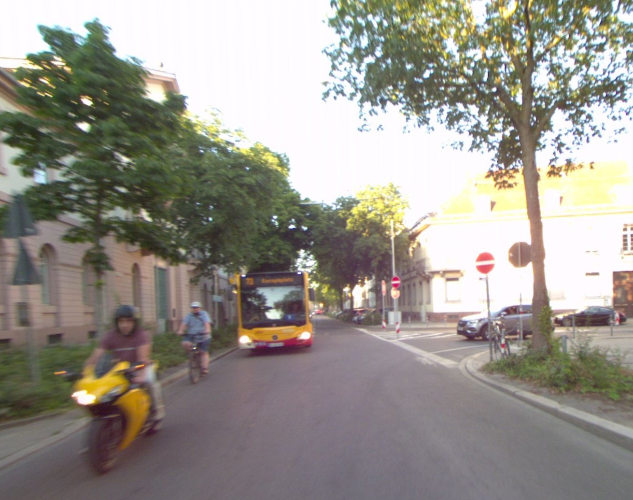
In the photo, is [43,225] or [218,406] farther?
[43,225]

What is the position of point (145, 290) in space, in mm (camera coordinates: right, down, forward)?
(-9546, 2533, 27412)

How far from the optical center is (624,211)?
3081 centimetres

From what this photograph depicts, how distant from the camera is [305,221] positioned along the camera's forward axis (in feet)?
121

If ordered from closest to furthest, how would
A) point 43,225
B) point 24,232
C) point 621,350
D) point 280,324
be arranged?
point 24,232
point 43,225
point 621,350
point 280,324

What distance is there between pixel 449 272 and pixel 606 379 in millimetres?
29861

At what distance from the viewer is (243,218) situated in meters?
21.7

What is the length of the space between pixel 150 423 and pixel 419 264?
34.4 metres

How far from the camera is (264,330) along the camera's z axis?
603 inches

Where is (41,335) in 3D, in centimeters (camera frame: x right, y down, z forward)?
(-1007, 333, 1813)

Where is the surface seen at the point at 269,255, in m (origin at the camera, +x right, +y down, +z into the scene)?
(-3.42, 0.63, 36.97)

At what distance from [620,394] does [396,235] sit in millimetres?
31562

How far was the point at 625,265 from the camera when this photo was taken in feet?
99.2

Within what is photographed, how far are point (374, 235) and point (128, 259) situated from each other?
57.9 feet

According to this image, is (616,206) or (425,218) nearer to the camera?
(616,206)

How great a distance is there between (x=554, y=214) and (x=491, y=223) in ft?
15.6

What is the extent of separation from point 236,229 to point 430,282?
18.6 metres

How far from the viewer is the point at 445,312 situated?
35.0 metres

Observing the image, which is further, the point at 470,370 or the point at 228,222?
the point at 228,222

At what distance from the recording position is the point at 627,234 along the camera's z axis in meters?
35.1

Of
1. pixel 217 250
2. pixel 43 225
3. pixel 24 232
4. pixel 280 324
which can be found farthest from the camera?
pixel 217 250

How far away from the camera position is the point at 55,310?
19717mm

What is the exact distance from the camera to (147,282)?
27823mm
